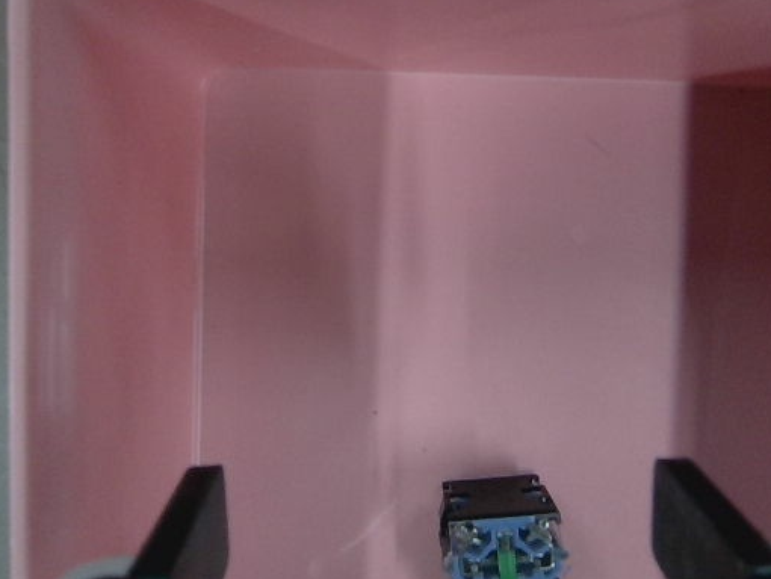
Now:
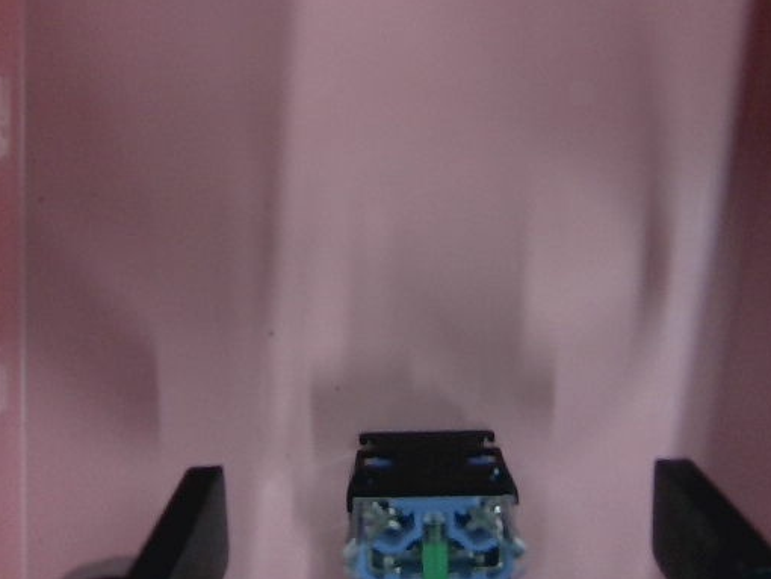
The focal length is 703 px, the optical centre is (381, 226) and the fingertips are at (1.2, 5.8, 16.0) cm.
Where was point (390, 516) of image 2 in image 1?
[474, 534]
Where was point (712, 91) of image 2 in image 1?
[667, 227]
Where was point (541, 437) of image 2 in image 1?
[573, 477]
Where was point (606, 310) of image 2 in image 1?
[609, 382]
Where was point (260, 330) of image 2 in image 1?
[367, 410]
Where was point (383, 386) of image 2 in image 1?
[457, 446]
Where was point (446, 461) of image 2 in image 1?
[508, 494]
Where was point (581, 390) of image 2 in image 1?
[597, 442]
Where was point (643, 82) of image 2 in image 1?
[619, 224]
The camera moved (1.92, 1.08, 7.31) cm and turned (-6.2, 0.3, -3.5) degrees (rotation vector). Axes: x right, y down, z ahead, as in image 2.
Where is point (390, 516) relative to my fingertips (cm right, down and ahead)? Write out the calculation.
Match in image 1: (474, 534)
Lens distortion: small
With the camera's turn undone = (474, 534) rotated by (6.2, -0.3, 3.5) degrees = (451, 452)
Shift in y = 452 - 516 = -64 px
Pixels from centre = 452 - 226 = 226 px
Depth = (focal length * move down - pixels from centre * move ahead) / shift = (703 * 1.08 - 226 * 7.31) / (-64) = (759.24 - 1652.06) / (-64) = -892.82 / (-64) = 14.0 cm
Right of the camera = (x - centre x) * depth / focal length = (390 - 381) * 14.0 / 703 = 0.2 cm
Down from the camera = (y - centre y) * depth / focal length = (516 - 226) * 14.0 / 703 = 5.8 cm
Offset = (right, down, depth) - fingertips = (0.2, 5.8, 14.0) - (1.2, 5.8, 16.0) = (-1.0, 0.0, -2.0) cm
Between the fingers? yes
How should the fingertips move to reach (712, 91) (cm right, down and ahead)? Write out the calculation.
Match in image 1: (667, 227)
Lens distortion: small
With the camera's turn undone = (667, 227) rotated by (6.2, -0.3, 3.5) degrees = (666, 168)
Shift in y = 168 - 91 = 77 px
Pixels from centre = 168 - 226 = -58 px
Depth = (focal length * move down - pixels from centre * move ahead) / shift = (703 * 1.08 - (-58) * 7.31) / 77 = (759.24 - (-423.98)) / 77 = 1183.22 / 77 = 15.4 cm
Right of the camera = (x - centre x) * depth / focal length = (712 - 381) * 15.4 / 703 = 7.3 cm
Down from the camera = (y - centre y) * depth / focal length = (91 - 226) * 15.4 / 703 = -3.0 cm
Offset = (right, down, depth) - fingertips = (7.3, -3.0, 15.4) - (1.2, 5.8, 16.0) = (6.1, -8.8, -0.6) cm
Between the fingers? no
